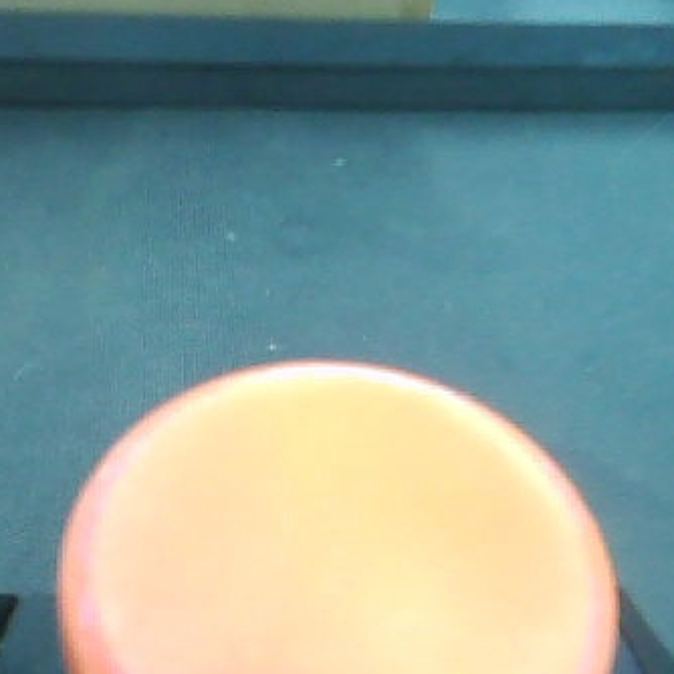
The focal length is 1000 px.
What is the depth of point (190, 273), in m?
0.664
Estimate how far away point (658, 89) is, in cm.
80.9
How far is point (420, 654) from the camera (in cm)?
8.0
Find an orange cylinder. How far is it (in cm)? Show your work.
Location: (340, 588)
Opposite edges: (61, 630), (616, 630)
Apparent span = 616 − 61 = 555 px
Physical span ≈ 4.5 cm
Distance = focal length × physical span / apparent span = 1000 × 4.5 / 555 = 8.1 cm
